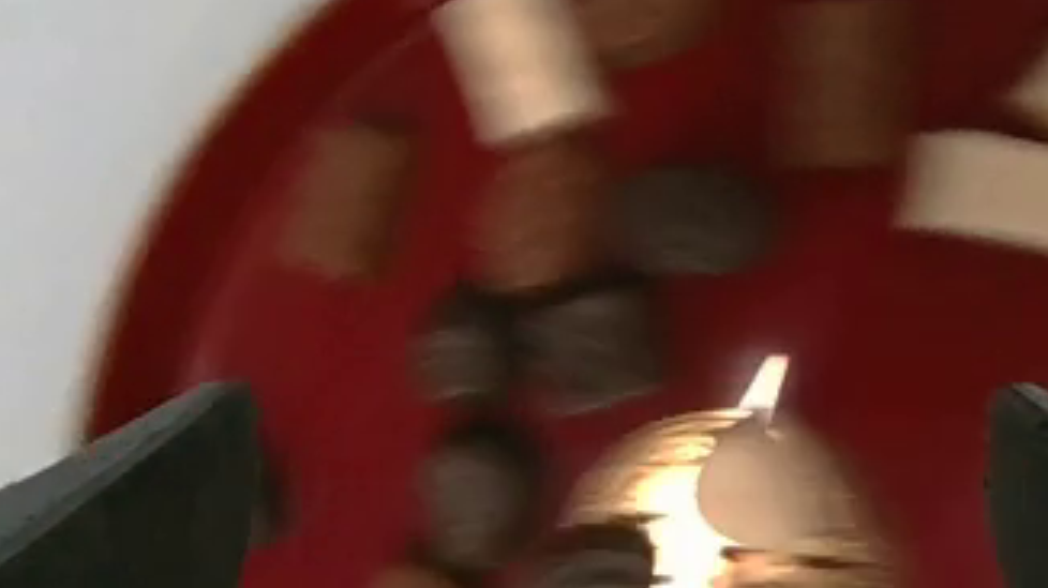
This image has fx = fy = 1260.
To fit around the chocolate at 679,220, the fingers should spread 2.2 cm.
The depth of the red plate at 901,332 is 26.9 cm.
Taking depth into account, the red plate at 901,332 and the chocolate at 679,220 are 5.3 cm apart.
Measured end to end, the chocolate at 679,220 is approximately 3.4 cm.
